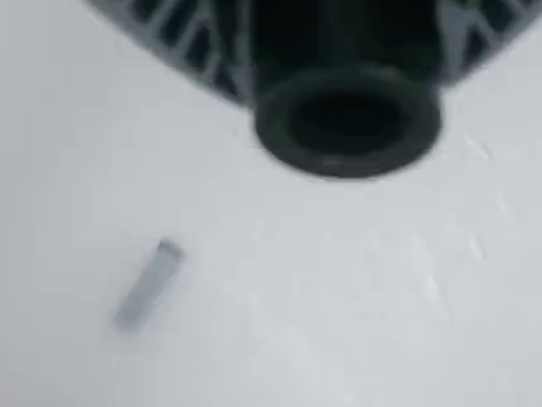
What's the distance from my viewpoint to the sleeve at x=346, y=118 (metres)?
Around 0.090 m.

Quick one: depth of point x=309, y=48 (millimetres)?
Around 78 mm.

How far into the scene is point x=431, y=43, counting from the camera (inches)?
Around 3.2 in.

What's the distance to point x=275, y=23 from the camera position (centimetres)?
Around 8.3 cm.

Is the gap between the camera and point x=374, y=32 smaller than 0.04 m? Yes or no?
No.

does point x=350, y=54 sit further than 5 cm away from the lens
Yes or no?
Yes.

